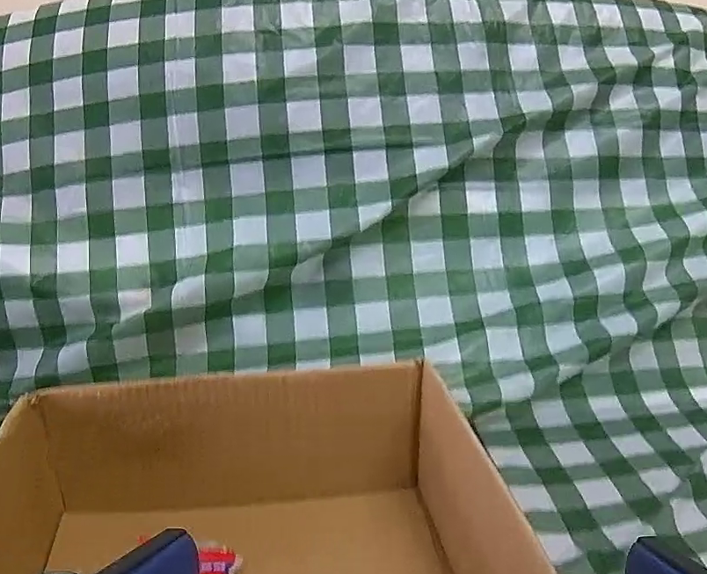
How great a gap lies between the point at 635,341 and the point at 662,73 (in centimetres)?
33.4

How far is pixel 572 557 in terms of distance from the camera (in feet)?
1.377

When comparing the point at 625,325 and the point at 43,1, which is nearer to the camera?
the point at 625,325

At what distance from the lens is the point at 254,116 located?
0.648 m

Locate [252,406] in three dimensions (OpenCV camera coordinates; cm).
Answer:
(-6.7, 7.8, 42.9)

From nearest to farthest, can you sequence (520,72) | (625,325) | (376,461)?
1. (376,461)
2. (625,325)
3. (520,72)

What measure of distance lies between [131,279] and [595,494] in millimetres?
473

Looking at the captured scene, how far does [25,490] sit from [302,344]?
32.7 centimetres

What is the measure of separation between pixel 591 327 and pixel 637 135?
24.6 centimetres

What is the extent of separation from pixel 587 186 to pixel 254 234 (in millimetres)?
359

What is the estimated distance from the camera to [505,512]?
0.285m

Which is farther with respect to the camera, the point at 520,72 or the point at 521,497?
the point at 520,72

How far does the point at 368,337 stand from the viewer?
2.116 ft

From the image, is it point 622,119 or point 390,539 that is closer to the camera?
point 390,539

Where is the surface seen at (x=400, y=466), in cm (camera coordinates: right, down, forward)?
(3.3, 12.8, 45.7)

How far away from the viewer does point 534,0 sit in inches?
27.17

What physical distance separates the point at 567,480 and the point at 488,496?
23.3 centimetres

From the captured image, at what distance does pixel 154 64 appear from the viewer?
25.09 inches

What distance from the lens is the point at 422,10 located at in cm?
67.4

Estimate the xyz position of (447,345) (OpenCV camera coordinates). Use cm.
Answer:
(8.9, 5.5, 62.0)

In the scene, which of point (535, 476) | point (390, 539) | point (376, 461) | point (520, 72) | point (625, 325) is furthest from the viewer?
point (520, 72)

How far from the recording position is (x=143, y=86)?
0.637m

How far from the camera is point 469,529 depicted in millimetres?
340
